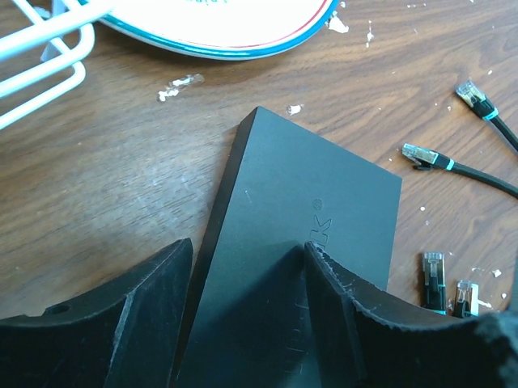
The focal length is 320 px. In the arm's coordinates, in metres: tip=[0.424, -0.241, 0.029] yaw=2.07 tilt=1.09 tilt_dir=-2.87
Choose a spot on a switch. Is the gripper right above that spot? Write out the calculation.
Switch: pixel (324, 186)
Going straight down, the gripper lands at: (246, 248)
Error right in the picture ≈ 0.039 m
Error up in the picture ≈ 0.031 m
Picture right, in the arm's axes = (cos(yaw), sin(yaw)) = (cos(2.07), sin(2.07)) = (-0.479, 0.878)
Picture up, in the arm's axes = (-sin(yaw), cos(yaw)) = (-0.878, -0.479)
Move = error right × picture right + error up × picture up = 0.039 × (-0.479, 0.878) + 0.031 × (-0.878, -0.479) = (-0.046, 0.019) m
New position = tip + move = (0.424, -0.241) + (-0.046, 0.019) = (0.378, -0.222) m
Length of the move = √((-0.046)² + 0.019²) = 0.050 m
Lined up (within 0.02 m)? 0.050 ≥ 0.02, so no
